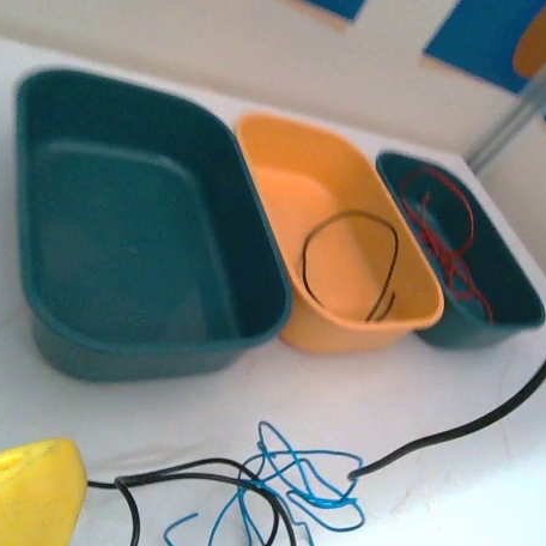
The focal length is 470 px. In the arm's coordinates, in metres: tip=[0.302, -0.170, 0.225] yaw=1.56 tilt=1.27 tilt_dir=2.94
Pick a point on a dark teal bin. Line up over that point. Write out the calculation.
Dark teal bin: pixel (151, 268)
Going straight down, the gripper lands: below the image
Gap right in the image ≈ -0.030 m
Gap up in the image ≈ 0.218 m
Image right, in the arm's axes = (cos(yaw), sin(yaw)) = (cos(1.56), sin(1.56)) = (0.011, 1.000)
Image up, in the arm's axes = (-sin(yaw), cos(yaw)) = (-1.000, 0.011)
Move = gap right × image right + gap up × image up = -0.030 × (0.011, 1.000) + 0.218 × (-1.000, 0.011) = (-0.218, -0.028) m
Goal = tip + move = (0.302, -0.170) + (-0.218, -0.028) = (0.084, -0.198) m
Distance to move = √((-0.218)² + (-0.028)²) = 0.220 m
Lined up before the move (within 0.02 m)? 0.220 ≥ 0.02, so no
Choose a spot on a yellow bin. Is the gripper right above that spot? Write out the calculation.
Yellow bin: pixel (364, 284)
Going straight down, the gripper lands: below the image
Gap right in the image ≈ 0.168 m
Gap up in the image ≈ 0.293 m
Image right, in the arm's axes = (cos(yaw), sin(yaw)) = (cos(1.56), sin(1.56)) = (0.011, 1.000)
Image up, in the arm's axes = (-sin(yaw), cos(yaw)) = (-1.000, 0.011)
Move = gap right × image right + gap up × image up = 0.168 × (0.011, 1.000) + 0.293 × (-1.000, 0.011) = (-0.291, 0.171) m
Goal = tip + move = (0.302, -0.170) + (-0.291, 0.171) = (0.011, 0.001) m
Distance to move = √((-0.291)² + 0.171²) = 0.338 m
Lined up (within 0.02 m)? 0.338 ≥ 0.02, so no
